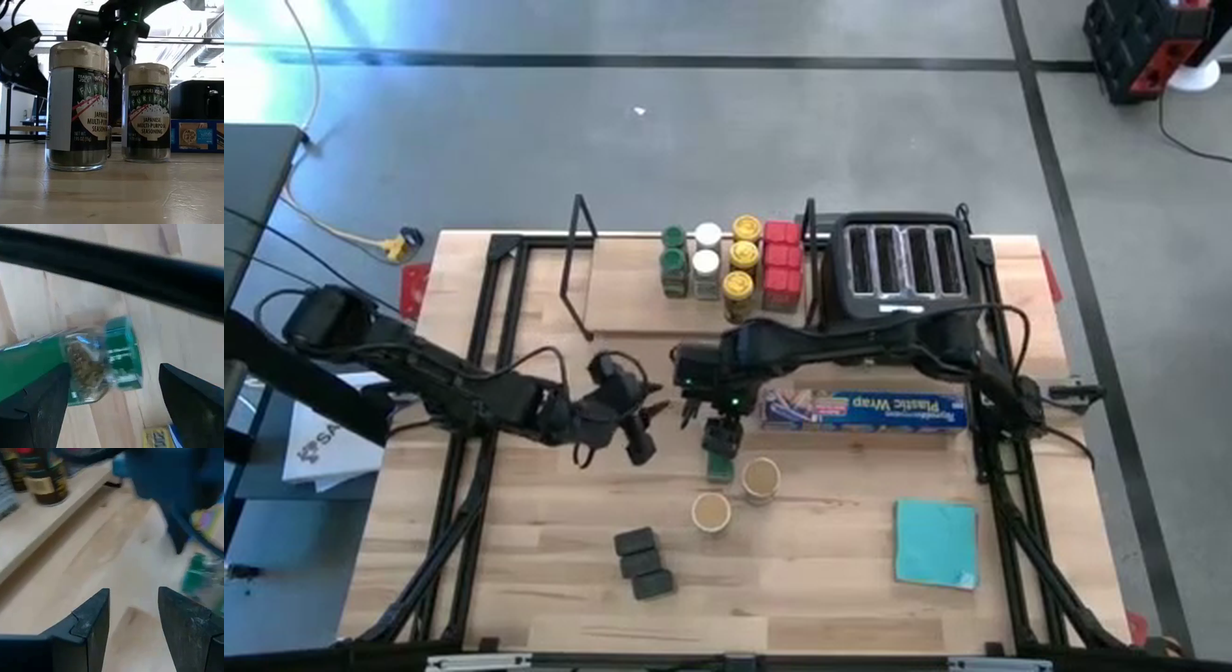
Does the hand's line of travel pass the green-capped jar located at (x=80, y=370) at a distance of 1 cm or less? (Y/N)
N.
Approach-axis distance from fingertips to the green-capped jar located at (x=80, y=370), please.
Approx. 0.6 cm.
